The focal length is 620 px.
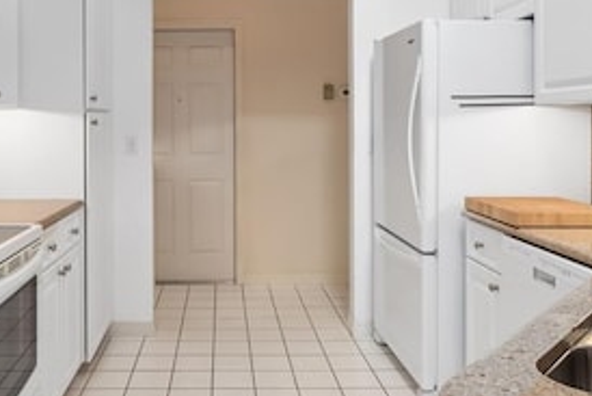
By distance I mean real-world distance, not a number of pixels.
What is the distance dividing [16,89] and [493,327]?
230cm

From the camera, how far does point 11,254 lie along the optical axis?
1.88 metres

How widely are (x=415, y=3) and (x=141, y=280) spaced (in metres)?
2.33

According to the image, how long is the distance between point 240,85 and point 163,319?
191cm

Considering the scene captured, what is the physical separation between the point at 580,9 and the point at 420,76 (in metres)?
0.68

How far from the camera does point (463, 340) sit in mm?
2946

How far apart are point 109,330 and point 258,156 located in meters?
1.90

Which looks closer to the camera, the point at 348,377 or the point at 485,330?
the point at 485,330

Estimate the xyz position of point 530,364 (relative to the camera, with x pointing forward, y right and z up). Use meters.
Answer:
(1.07, 0.37, -0.26)

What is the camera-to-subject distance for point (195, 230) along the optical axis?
500 cm

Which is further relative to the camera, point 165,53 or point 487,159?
point 165,53

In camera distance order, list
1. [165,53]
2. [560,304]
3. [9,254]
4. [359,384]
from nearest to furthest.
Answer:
1. [560,304]
2. [9,254]
3. [359,384]
4. [165,53]

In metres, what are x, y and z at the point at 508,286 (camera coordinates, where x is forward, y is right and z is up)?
(2.49, 0.79, -0.32)

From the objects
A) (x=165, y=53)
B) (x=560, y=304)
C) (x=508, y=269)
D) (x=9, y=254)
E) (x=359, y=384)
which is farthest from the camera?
(x=165, y=53)

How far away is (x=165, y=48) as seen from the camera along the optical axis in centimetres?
480

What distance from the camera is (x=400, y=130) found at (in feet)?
10.1

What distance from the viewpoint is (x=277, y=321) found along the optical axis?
163 inches

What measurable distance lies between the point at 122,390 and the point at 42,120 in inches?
52.8

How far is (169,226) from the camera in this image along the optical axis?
496 cm

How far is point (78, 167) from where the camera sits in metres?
2.91

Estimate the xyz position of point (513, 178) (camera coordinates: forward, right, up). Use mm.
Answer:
(2894, 964, 104)

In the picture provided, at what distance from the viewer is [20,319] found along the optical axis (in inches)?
79.4

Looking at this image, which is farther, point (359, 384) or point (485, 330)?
point (359, 384)
